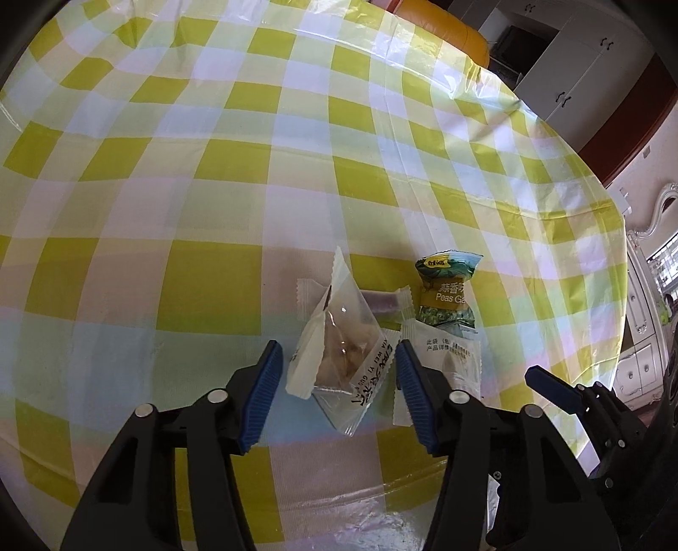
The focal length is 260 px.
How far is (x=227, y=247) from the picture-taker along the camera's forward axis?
0.470ft

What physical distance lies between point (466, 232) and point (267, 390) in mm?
238

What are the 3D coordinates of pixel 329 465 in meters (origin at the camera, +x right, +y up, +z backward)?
(-0.006, -0.091, -0.107)

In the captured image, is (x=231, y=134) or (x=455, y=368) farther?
(x=231, y=134)

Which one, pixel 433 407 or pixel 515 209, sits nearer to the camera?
pixel 433 407

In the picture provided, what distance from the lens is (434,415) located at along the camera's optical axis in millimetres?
70

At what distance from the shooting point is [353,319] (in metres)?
0.113

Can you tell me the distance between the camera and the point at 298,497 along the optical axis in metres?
0.093

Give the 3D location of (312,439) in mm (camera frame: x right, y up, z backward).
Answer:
(-14, -77, -111)

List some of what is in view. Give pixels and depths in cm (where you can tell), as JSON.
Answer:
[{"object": "white biscuit packet", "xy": [451, 360], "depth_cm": 13.6}, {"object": "clear snack packet", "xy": [343, 365]}, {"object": "clear-wrapped purple bar", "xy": [382, 303]}]

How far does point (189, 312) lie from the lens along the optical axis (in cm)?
11.8

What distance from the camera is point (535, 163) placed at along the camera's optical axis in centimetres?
33.4

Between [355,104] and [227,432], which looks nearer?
[227,432]

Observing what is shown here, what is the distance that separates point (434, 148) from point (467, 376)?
28.3 centimetres

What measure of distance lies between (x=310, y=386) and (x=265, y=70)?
331mm

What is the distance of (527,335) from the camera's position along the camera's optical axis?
0.692ft

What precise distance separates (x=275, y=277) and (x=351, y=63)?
12.93 inches

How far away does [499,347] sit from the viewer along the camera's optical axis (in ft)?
0.612
